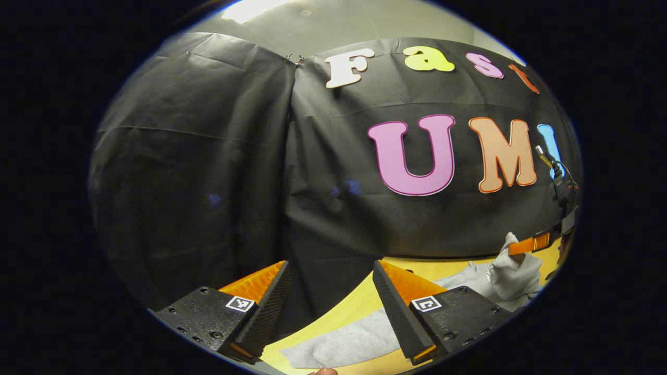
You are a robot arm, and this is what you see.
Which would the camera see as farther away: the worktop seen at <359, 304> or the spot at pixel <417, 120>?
spot at pixel <417, 120>

